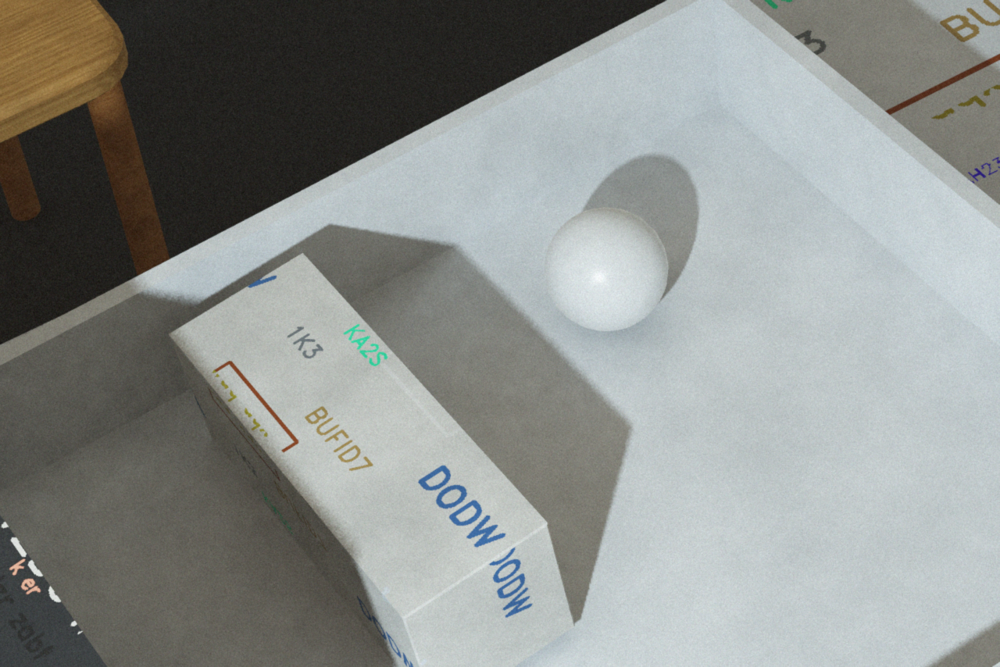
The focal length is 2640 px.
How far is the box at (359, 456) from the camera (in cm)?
117.0
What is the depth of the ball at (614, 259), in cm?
120.2
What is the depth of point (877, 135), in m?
1.194
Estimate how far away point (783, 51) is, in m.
1.233
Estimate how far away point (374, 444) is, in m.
1.087
